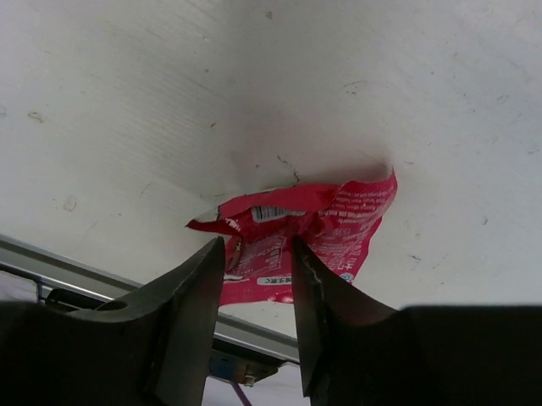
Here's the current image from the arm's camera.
The surface at [181, 220] lies at roughly 17cm from the camera.
The surface at [326, 109] lies at roughly 11cm from the camera.
The surface at [241, 316] lies at roughly 24cm from the camera.
The surface at [350, 205] lies at roughly 12cm from the camera.
The surface at [503, 258] lies at roughly 16cm from the camera.
The surface at [31, 172] lies at roughly 15cm from the camera.
